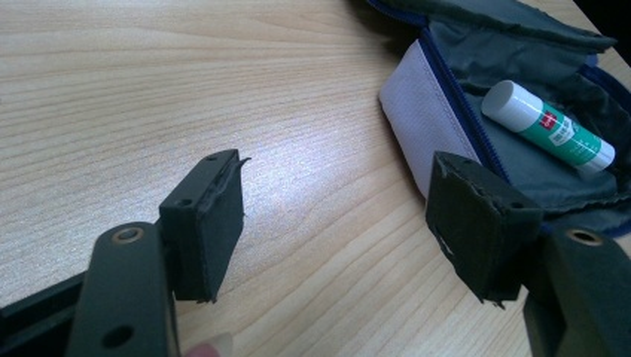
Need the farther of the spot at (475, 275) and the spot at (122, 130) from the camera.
the spot at (122, 130)
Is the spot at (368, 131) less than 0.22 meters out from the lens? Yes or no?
yes
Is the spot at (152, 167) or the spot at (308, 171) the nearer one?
the spot at (152, 167)
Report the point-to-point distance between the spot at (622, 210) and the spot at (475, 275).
0.208 meters
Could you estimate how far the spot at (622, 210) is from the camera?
0.212 meters
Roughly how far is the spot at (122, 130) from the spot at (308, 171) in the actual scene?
0.077 meters
